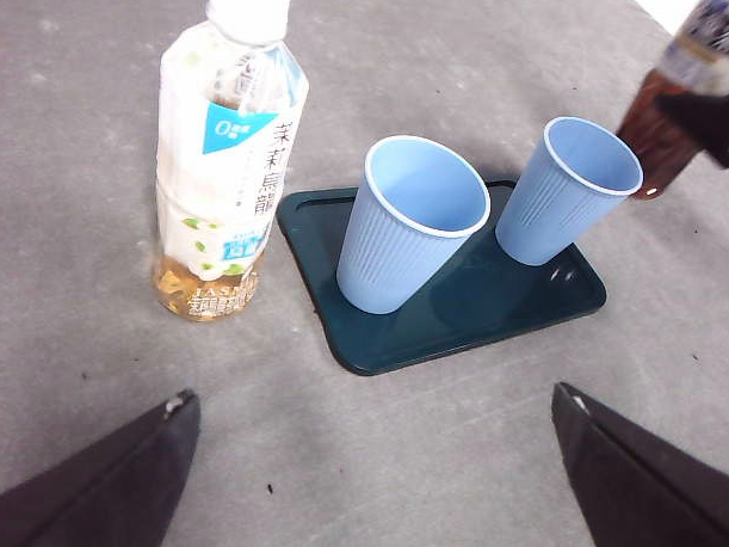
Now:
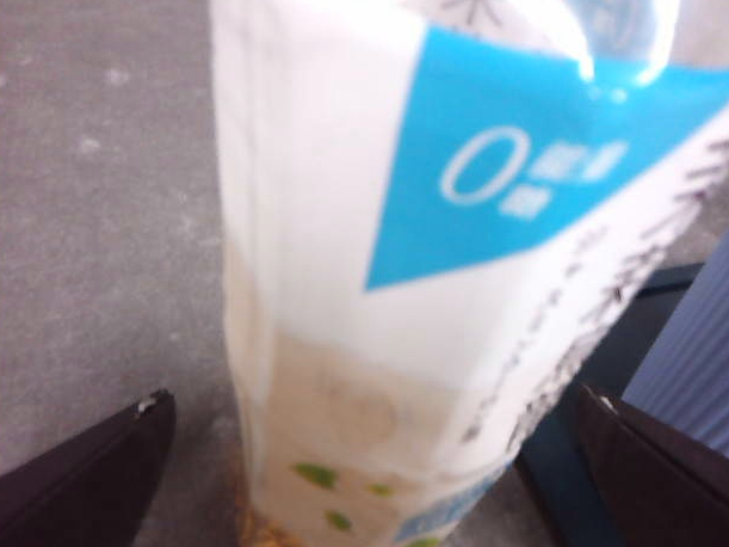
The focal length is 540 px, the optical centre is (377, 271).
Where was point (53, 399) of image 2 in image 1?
[45, 226]
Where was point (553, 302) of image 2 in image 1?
[248, 160]
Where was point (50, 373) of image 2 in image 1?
[41, 213]
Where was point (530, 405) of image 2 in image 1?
[259, 198]
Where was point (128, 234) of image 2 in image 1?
[74, 139]
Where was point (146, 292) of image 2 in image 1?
[90, 174]
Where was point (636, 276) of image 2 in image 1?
[275, 157]
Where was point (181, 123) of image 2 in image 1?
[101, 65]
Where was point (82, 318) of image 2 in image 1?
[54, 186]
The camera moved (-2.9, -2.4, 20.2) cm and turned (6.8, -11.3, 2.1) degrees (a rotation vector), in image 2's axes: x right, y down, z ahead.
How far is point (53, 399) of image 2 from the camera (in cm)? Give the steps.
Match in image 1: (45, 226)
Lens distortion: small
Corrected for the turn = (45, 226) rotated by (-6.8, 11.3, -2.1) degrees = (178, 301)
Disparity in x = 178 - 53 = 125 px
Pixels from centre = 178 - 377 = -199 px
Depth = (focal length × move right - pixels from centre × move ahead) / disparity = (540 × (-2.9) - (-199) × 20.2) / 125 = (-1566 - (-4019.8)) / 125 = 2453.8 / 125 = 19.6 cm
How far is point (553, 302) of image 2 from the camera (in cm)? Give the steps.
Match in image 1: (248, 160)
Lens distortion: small
Corrected for the turn = (248, 160) rotated by (-6.8, 11.3, -2.1) degrees = (356, 230)
Disparity in x = 356 - 553 = -197 px
Pixels from centre = 356 - 377 = -21 px
Depth = (focal length × move right - pixels from centre × move ahead) / disparity = (540 × (-2.9) - (-21) × 20.2) / (-197) = (-1566 - (-424.2)) / (-197) = -1141.8 / (-197) = 5.8 cm
